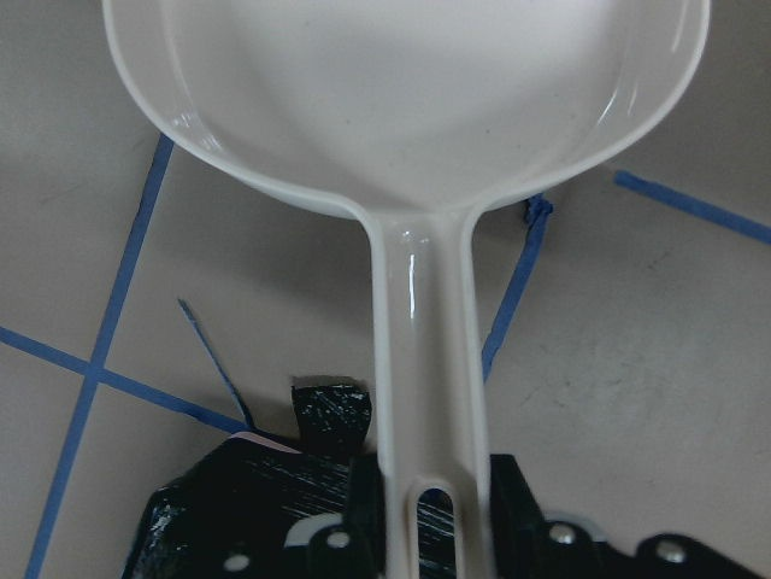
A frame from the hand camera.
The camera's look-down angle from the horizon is 83°.
